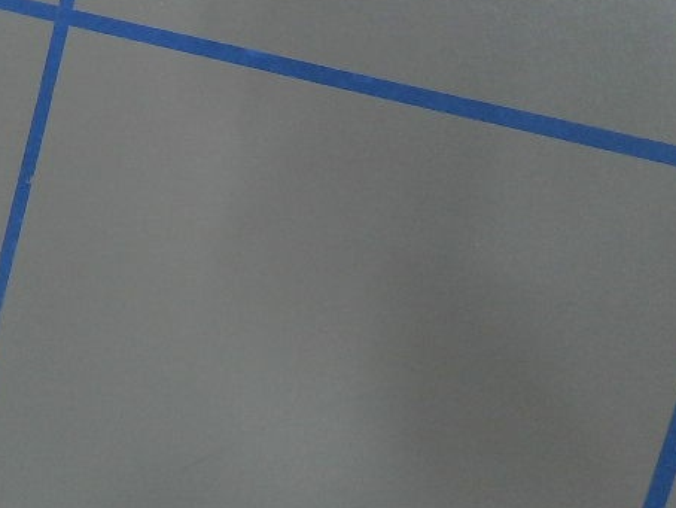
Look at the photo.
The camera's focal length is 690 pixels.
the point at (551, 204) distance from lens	0.365m.
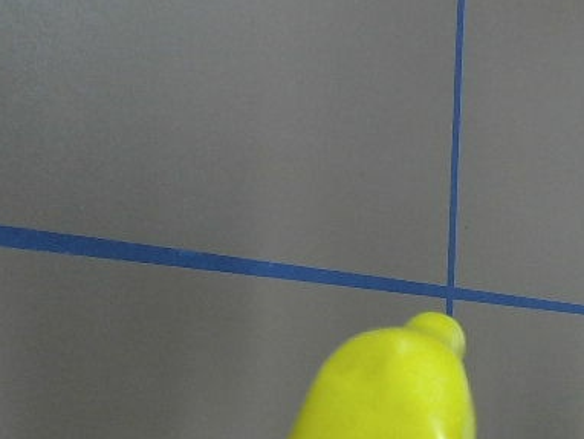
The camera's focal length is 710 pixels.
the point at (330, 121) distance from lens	0.495m.
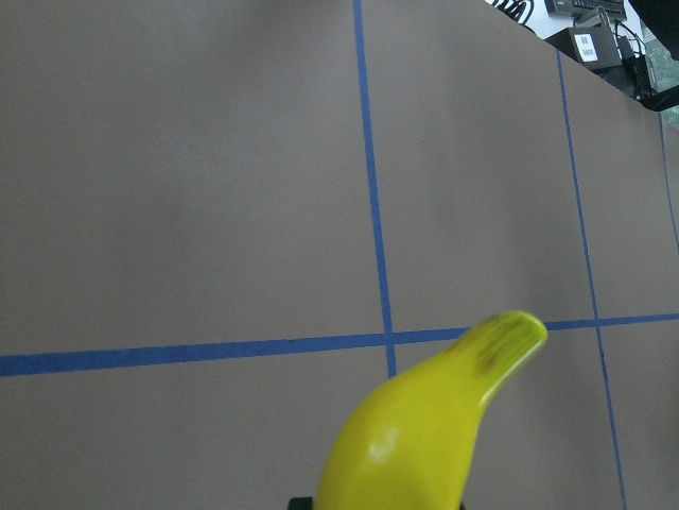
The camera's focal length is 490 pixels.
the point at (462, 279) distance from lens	0.481m.
